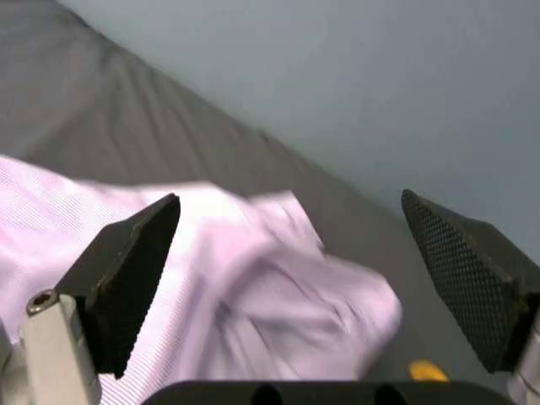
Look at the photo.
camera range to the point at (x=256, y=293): 11.2 inches
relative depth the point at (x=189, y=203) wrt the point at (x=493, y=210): -2.0 inches
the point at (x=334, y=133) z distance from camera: 16.8 inches
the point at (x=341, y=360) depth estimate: 11.5 inches
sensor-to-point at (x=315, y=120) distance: 17.1 inches
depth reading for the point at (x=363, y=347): 12.0 inches
